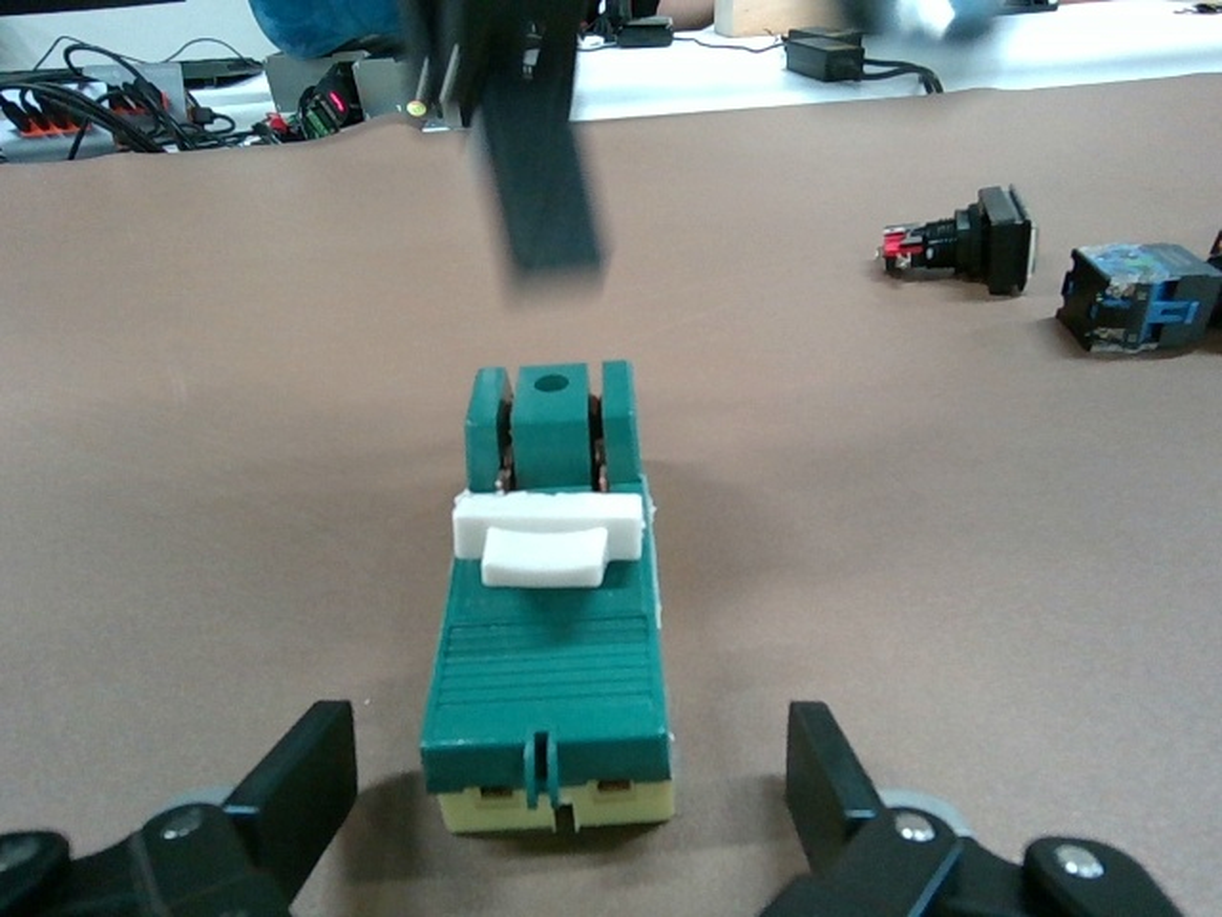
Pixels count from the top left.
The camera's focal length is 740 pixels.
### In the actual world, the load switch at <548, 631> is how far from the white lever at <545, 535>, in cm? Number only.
2.1

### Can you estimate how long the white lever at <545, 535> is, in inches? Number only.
1.6

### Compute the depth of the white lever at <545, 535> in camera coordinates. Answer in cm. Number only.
15.4

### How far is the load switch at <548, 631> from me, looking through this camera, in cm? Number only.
14.3

